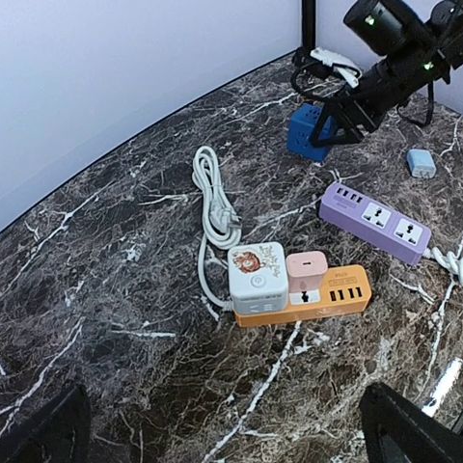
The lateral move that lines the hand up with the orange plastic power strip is 0.138 metres to the right.
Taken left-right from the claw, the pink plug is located 0.085 metres to the right.
